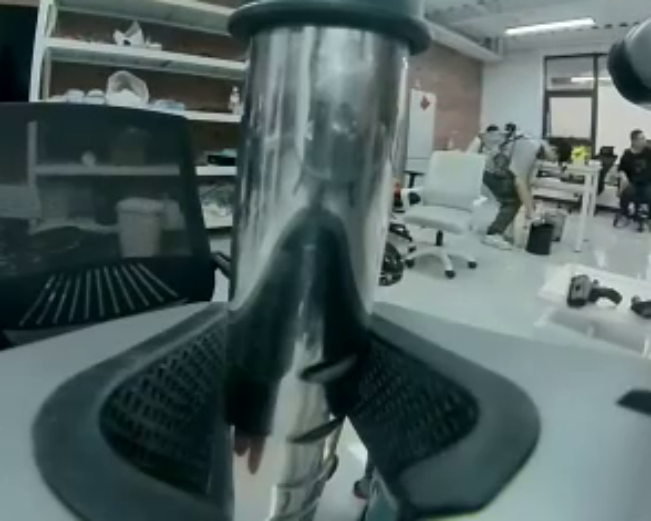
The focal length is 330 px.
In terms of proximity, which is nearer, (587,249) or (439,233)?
(439,233)

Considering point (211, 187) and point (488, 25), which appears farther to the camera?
point (488, 25)

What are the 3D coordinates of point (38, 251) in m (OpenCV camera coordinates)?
(-0.545, 0.023, 0.534)

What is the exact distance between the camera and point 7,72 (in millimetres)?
1512

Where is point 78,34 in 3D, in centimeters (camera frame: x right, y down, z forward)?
(-215.6, -180.3, 197.4)

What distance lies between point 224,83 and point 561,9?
199.94 inches

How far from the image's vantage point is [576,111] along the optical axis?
517.6 cm

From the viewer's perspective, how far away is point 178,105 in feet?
7.313

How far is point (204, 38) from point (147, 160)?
2862mm

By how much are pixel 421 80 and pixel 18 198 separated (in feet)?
18.342

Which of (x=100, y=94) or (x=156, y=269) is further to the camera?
(x=100, y=94)

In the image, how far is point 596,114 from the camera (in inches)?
195.90

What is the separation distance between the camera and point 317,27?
62mm

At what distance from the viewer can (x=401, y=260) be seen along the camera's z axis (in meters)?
2.566

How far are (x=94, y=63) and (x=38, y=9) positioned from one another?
0.727 meters

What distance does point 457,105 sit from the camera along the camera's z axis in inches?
221.49

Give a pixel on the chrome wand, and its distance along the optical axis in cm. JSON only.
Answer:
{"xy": [319, 225], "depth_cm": 8.0}

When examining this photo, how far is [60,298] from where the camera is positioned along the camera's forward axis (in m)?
0.577
